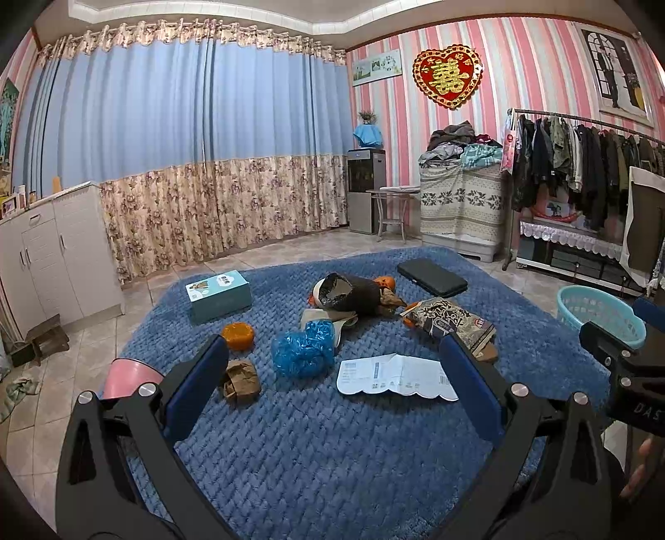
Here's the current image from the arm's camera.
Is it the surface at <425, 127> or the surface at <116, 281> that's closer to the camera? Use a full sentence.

Of the surface at <425, 127> and the surface at <116, 281>, nearest the camera position is the surface at <116, 281>.

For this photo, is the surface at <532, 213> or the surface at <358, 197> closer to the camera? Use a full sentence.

Of the surface at <532, 213> and the surface at <358, 197>, the one in front from the camera's view is the surface at <532, 213>.

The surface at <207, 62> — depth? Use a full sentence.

Relative to the camera, the surface at <207, 62> sits at a depth of 172 cm.

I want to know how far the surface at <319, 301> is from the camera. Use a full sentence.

The camera is separated from the surface at <319, 301> by 44 cm.

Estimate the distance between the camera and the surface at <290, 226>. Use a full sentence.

The camera sees the surface at <290, 226> at a depth of 293 cm.

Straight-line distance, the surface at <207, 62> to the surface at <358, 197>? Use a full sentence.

A string stretched from the surface at <207, 62> to the surface at <358, 197> would measure 237 cm.

